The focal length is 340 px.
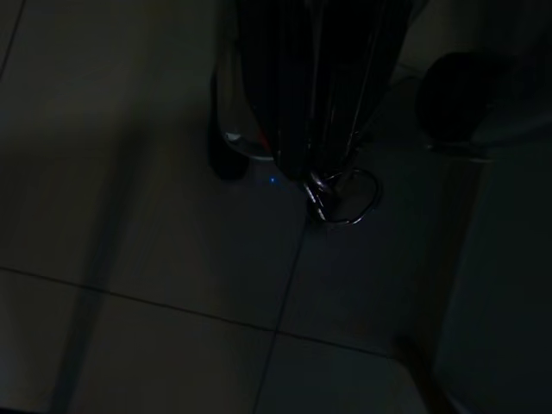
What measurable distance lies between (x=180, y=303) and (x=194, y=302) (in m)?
0.026

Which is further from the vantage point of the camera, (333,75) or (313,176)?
(313,176)

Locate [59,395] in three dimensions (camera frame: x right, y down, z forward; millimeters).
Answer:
(-401, 341, 622)

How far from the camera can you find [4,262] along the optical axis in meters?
0.603

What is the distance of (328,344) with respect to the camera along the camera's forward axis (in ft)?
2.232

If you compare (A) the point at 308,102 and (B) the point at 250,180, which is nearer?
(A) the point at 308,102

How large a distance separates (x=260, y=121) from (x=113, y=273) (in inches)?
24.96

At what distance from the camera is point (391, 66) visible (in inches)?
2.73

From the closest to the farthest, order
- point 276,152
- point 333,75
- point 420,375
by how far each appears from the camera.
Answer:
point 333,75, point 276,152, point 420,375

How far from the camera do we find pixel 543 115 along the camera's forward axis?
0.877 ft

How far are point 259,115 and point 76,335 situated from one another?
0.698 meters

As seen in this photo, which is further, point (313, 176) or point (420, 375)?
point (420, 375)

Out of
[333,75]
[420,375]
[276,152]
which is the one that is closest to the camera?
[333,75]

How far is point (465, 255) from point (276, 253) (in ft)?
1.150

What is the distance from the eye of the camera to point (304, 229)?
66.4 centimetres

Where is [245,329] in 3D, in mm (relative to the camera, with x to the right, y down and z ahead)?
(-58, 228, 659)

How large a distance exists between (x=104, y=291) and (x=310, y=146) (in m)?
0.653

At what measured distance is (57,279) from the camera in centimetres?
61.5

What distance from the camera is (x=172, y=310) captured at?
64.1cm

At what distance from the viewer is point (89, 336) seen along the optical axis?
0.625 meters

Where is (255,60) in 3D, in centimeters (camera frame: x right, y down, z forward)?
(-0.4, -3.1, 7.0)

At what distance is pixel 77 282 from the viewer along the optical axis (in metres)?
0.619

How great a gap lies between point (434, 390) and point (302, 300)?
26.7 cm
